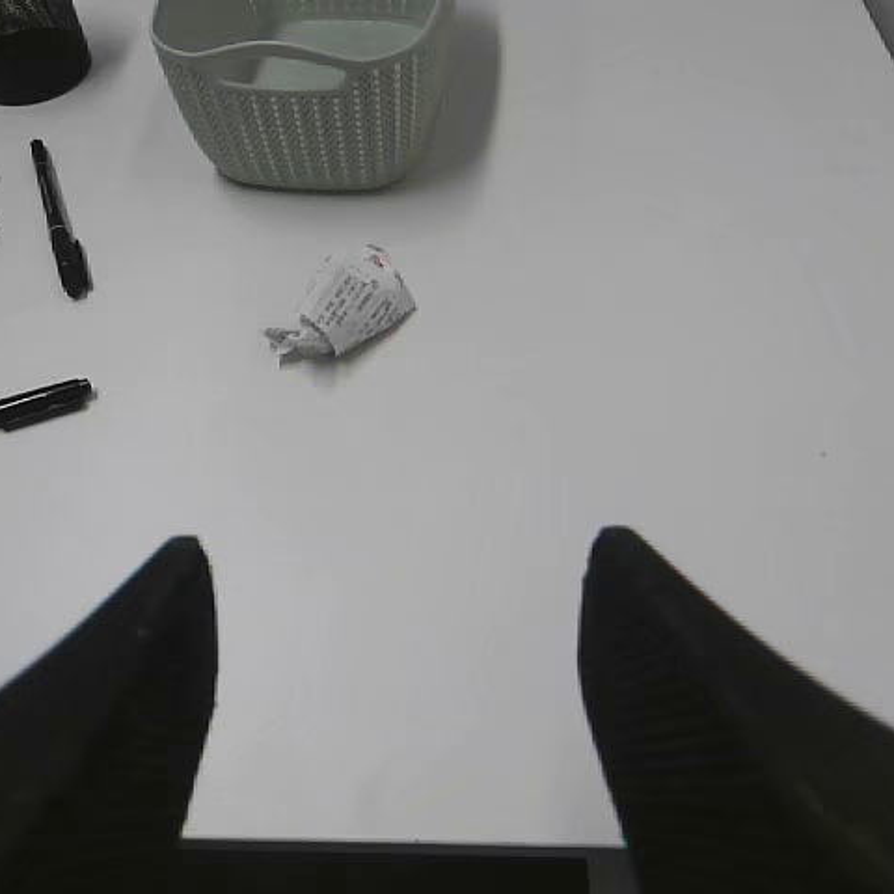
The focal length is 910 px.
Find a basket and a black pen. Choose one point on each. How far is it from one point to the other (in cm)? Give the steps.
Basket: pixel (304, 94), depth ≈ 45.3 cm
Black pen: pixel (67, 252), depth ≈ 48.4 cm
Gap in the image plane ≈ 14.7 cm
Depth gap = 48.4 - 45.3 = 3.1 cm
Distance = √(gap in the image plane² + depth gap²) = √(14.7² + 3.1²) = 15.0 cm
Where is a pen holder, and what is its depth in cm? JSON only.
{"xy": [23, 47], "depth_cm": 56.4}
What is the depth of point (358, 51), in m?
0.598
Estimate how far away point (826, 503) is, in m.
0.375
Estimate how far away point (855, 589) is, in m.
0.352
